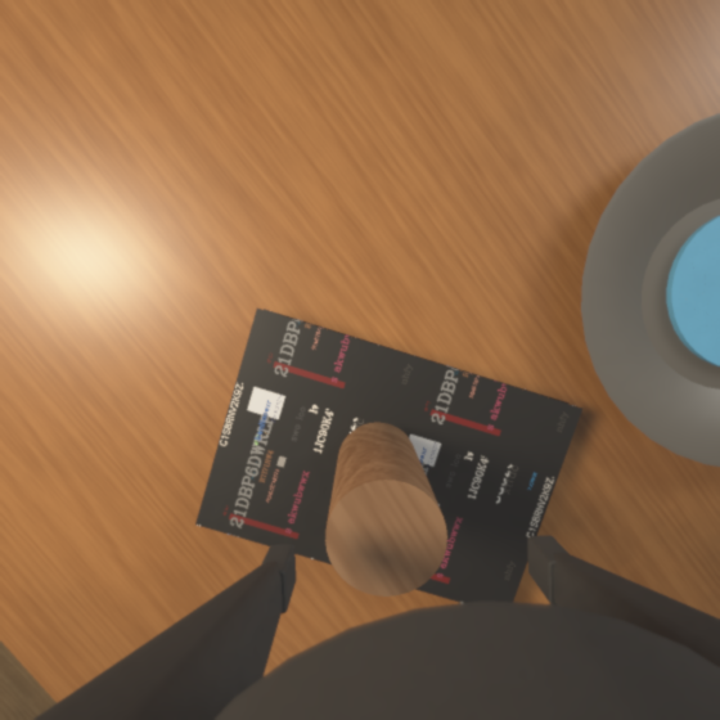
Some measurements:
**Question:** Is the gripper pointing at the book tightly enough, meaning within 4.9cm?
Options: Yes | No
**Answer:** Yes

**Question:** How much distance separates the camera from the cylinder?
Options: 10.4cm | 14.8cm | 30.2cm | 21.1cm
**Answer:** 14.8cm

**Question:** If we only count the gripper's forward direction, how far is the book from the fingertips?
Options: 3.2cm | 10.4cm | 7.0cm | 4.7cm
**Answer:** 10.4cm

**Question:** Say whether pixel 206,118 is left of the gripper.
Options: No | Yes
**Answer:** Yes

**Question:** fingertips to pixel 289,17 under 20cm?
Options: No | Yes
**Answer:** No

**Question:** What two moves in the plane at right angles to the fingers would put the TCP in line with the cylinder?
**Answer:** 0.7cm to the left / 0.4cm up

**Question:** With respect to the gripper, is pixel 523,242 located on the left or on the right?
Options: left | right
**Answer:** right

**Question:** Tell me whether the jaws would still fall short of pixel 206,118 once pushed 4.9cm along their axis.
Options: Yes | No
**Answer:** Yes

